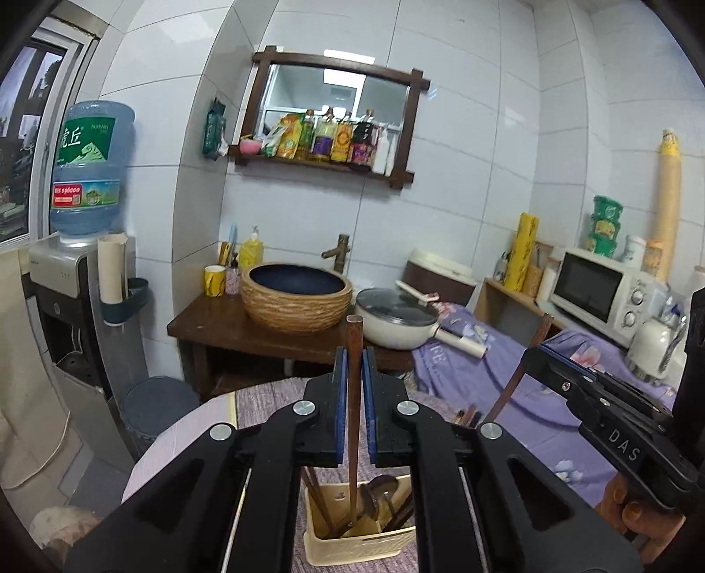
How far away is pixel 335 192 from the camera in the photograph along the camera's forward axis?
42.32 inches

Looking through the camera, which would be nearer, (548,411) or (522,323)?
(548,411)

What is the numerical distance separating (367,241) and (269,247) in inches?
16.57

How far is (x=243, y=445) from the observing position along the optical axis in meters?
0.065

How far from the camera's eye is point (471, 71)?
925 millimetres

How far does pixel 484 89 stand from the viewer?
96.1cm

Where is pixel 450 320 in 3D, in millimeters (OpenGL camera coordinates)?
(335, -120, -877)

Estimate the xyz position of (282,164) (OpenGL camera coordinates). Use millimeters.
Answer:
(-286, 493, -1014)

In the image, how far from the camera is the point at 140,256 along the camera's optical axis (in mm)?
674

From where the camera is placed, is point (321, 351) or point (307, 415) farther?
point (321, 351)

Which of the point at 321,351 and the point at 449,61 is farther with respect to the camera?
the point at 449,61

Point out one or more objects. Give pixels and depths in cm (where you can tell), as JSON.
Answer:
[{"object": "cream utensil holder", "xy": [353, 547]}, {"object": "water dispenser", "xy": [75, 282]}, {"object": "woven basin", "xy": [295, 300], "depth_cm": 73.9}, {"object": "white pot", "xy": [397, 322], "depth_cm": 77.7}, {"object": "microwave", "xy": [595, 295]}, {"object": "brown chopstick", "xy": [354, 423]}]

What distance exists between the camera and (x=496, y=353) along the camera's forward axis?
778mm

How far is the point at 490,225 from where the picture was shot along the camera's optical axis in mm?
1186

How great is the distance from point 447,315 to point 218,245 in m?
0.972

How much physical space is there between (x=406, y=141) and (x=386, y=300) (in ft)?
2.179

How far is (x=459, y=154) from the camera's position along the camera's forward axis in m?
1.066

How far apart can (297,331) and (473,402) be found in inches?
23.25
